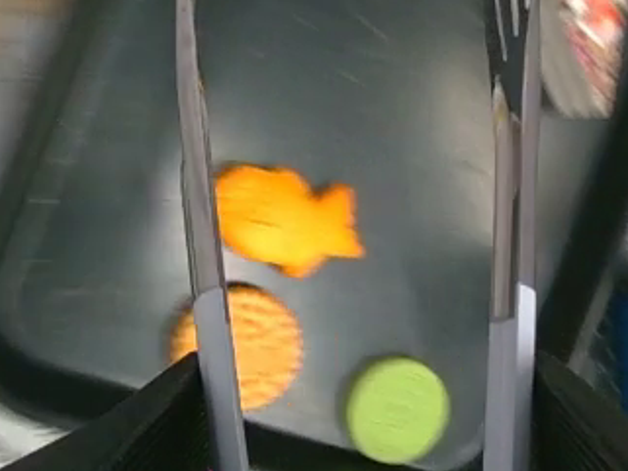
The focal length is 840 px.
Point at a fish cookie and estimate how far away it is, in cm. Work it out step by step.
Position in the image: (286, 225)
Edges: (283, 271), (294, 172)
Apparent size = sqrt((294 - 283)^2 + (271 - 172)^2) = 100 px
True size: about 3.7 cm
Depth = focal length * true size / apparent size = 840 * 3.7 / 100 = 31.1 cm
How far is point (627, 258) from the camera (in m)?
0.386
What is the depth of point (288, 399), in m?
0.336
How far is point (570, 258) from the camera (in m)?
0.373
